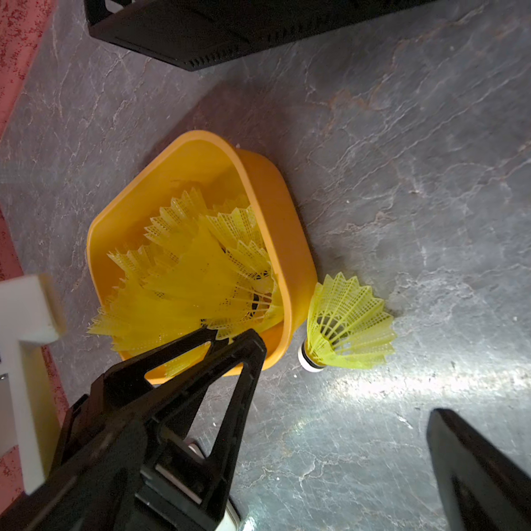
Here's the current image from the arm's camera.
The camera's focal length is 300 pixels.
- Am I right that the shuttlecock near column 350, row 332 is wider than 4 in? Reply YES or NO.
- NO.
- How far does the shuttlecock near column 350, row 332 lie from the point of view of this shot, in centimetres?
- Estimated at 21.3 cm.
